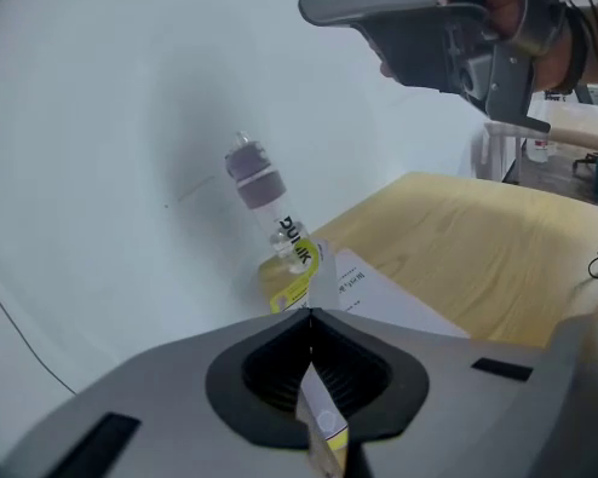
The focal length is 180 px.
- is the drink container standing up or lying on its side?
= standing upright
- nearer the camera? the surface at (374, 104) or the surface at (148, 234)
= surface at (148, 234)
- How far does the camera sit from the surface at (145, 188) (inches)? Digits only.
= 13.3
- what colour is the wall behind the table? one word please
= white
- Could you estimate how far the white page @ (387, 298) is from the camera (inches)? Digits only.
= 10.1
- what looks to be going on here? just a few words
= handheld grippers working at a table
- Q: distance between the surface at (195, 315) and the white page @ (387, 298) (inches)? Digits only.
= 20.2
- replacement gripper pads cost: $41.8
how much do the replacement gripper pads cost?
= $41.8
